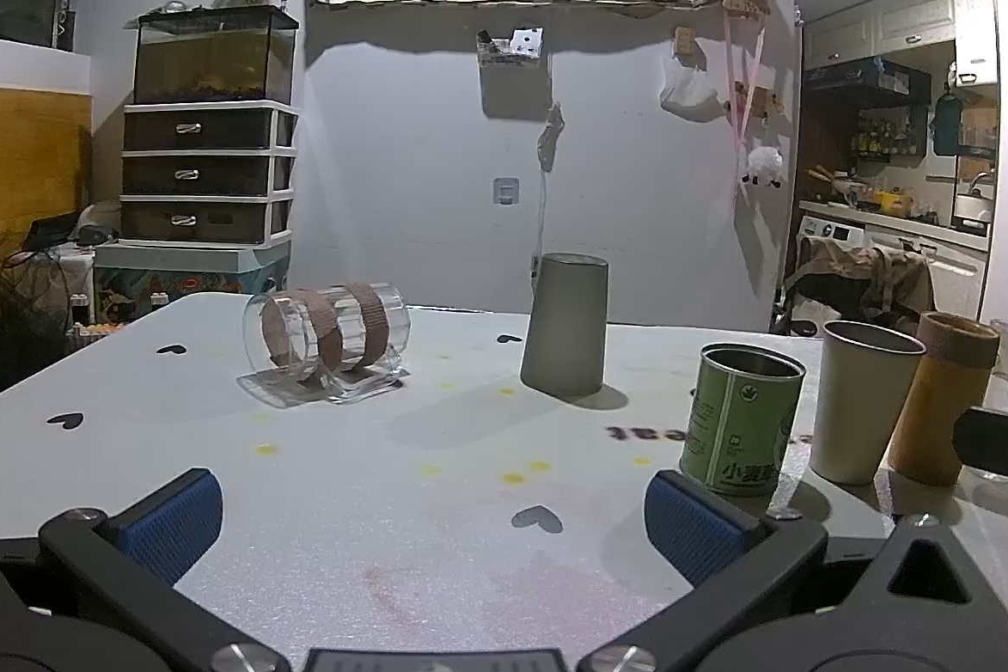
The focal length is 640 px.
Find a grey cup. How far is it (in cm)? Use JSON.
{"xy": [565, 324], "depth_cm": 55.7}
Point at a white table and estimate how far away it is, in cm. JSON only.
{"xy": [350, 473], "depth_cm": 40.1}
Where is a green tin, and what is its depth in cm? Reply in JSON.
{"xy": [741, 421], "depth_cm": 37.3}
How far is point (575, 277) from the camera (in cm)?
55.1
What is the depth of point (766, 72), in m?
1.253
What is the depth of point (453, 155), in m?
1.388
